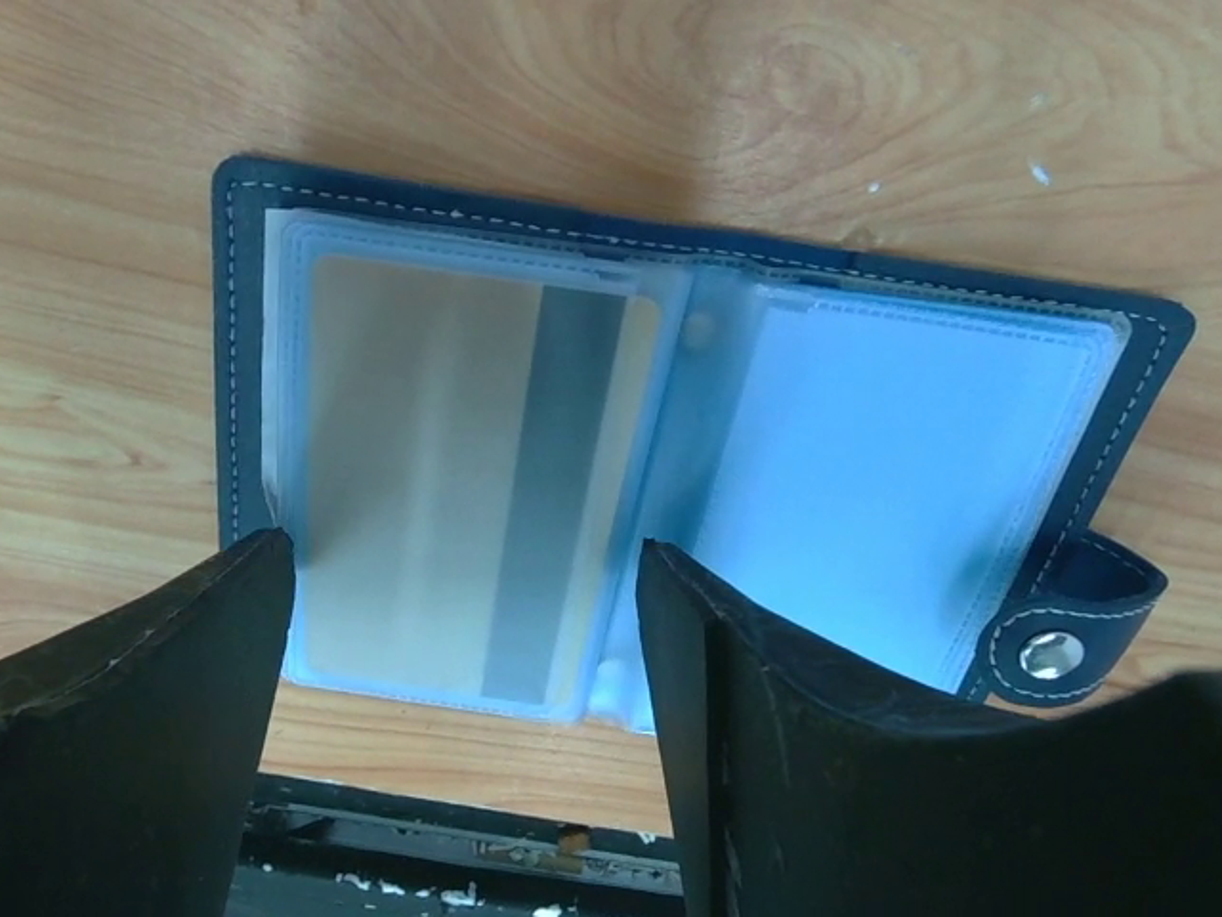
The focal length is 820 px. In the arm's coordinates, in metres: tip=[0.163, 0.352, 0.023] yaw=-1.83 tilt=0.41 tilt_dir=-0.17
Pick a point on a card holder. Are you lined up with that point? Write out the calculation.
Card holder: pixel (539, 383)
Spot straight below the gripper: (461, 553)
Gap right in the image ≈ 0.014 m
Gap up in the image ≈ 0.034 m
Image right, in the arm's axes = (cos(yaw), sin(yaw)) = (cos(-1.83), sin(-1.83)) = (-0.256, -0.967)
Image up, in the arm's axes = (-sin(yaw), cos(yaw)) = (0.967, -0.256)
Move = gap right · image right + gap up · image up = 0.014 · (-0.256, -0.967) + 0.034 · (0.967, -0.256) = (0.029, -0.022) m
Target = tip + move = (0.163, 0.352) + (0.029, -0.022) = (0.192, 0.330) m
Length of the move = √(0.029² + (-0.022)²) = 0.036 m
Lined up (within 0.02 m)? 0.036 ≥ 0.02, so no
